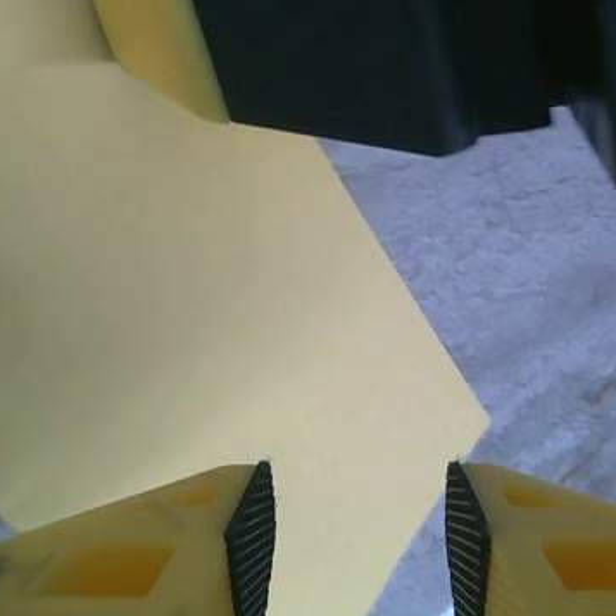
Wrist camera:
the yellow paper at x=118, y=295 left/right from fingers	5 centimetres left.
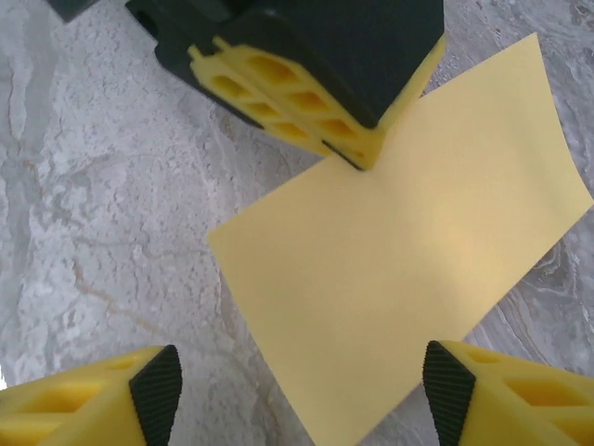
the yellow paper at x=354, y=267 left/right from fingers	2 centimetres right.
